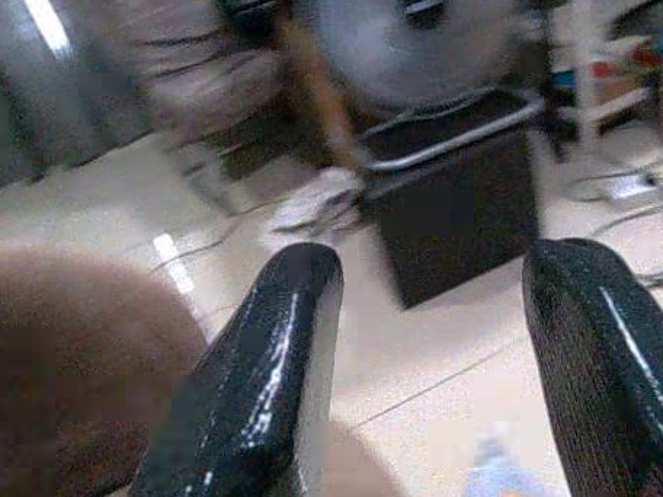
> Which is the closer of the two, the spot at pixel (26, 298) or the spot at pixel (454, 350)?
The spot at pixel (26, 298) is nearer the lens.
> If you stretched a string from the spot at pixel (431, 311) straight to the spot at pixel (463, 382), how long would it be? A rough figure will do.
About 202 millimeters.
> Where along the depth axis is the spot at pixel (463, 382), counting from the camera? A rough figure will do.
The camera is 1073 millimeters from the spot at pixel (463, 382).
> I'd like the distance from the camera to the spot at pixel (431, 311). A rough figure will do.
It's roughly 1239 millimeters from the lens.
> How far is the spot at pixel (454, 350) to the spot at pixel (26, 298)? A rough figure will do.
Just about 761 millimeters.
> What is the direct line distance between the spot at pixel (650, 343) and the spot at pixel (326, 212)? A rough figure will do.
Estimated: 1486 millimeters.
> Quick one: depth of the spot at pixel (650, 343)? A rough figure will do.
Depth: 65 millimeters.
